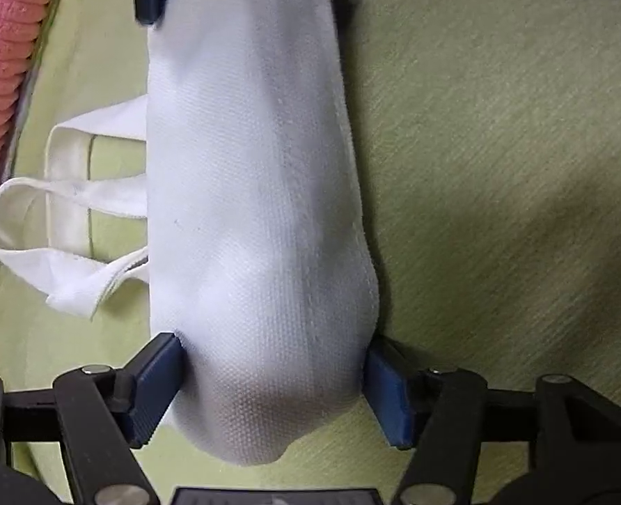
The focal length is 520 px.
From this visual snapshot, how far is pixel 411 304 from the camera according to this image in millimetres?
148

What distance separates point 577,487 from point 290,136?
4.29 inches

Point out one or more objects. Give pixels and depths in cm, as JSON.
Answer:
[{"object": "green sheet", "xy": [521, 119], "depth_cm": 13.0}, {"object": "white canvas shopping bag", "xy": [256, 161], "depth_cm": 13.7}]

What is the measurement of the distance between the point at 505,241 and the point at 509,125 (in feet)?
0.10

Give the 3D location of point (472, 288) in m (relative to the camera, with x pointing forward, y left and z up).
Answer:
(0.137, -0.044, -0.010)

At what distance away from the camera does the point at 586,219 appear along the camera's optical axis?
11.8 cm

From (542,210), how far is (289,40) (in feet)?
0.28

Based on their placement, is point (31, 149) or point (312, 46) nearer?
point (312, 46)

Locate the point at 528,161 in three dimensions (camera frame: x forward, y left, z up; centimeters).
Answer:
(12.9, -5.8, 2.3)

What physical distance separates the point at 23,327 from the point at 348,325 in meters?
0.41

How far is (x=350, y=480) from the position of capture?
6.52 inches

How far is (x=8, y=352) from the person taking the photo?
0.50 m

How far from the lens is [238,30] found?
13.8 centimetres

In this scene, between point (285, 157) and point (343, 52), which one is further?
point (343, 52)

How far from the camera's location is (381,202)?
15.6 cm

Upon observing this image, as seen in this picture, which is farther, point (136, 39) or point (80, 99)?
point (80, 99)

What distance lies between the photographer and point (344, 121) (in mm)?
148

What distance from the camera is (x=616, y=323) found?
0.11 metres
